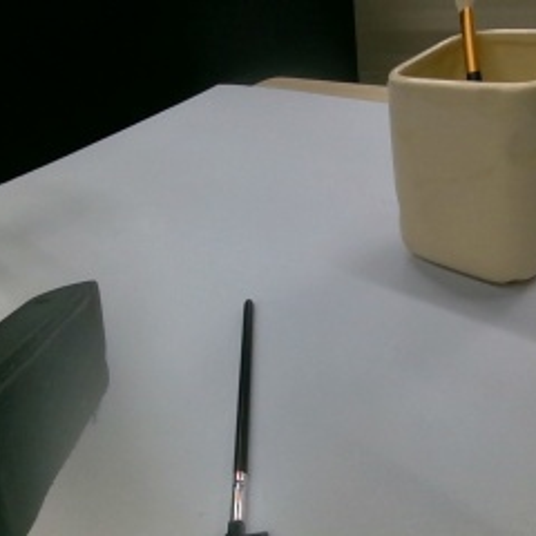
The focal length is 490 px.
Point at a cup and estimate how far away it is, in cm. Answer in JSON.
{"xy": [492, 137], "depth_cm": 20.8}
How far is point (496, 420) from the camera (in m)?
0.198
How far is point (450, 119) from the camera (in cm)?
21.9
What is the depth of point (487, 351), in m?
0.227
